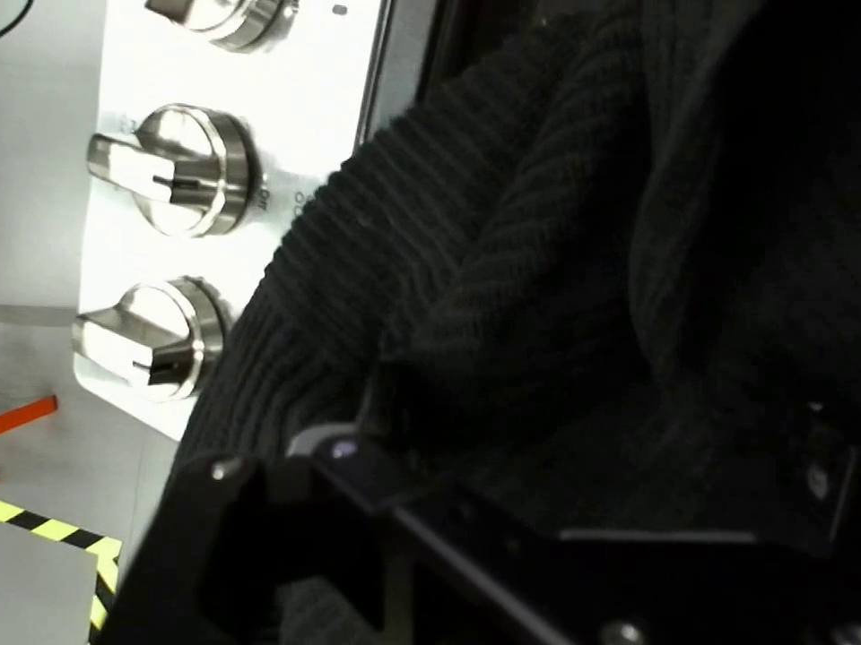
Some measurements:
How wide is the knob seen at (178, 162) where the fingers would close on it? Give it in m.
I'd estimate 0.055 m.

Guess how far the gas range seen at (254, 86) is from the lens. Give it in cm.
Somewhere near 24.6 cm.

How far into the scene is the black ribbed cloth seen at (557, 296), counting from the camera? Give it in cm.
14.9 cm or so.

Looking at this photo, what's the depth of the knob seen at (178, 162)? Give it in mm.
Roughly 223 mm.

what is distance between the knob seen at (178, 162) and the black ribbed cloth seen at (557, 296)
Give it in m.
Roughly 0.147 m.

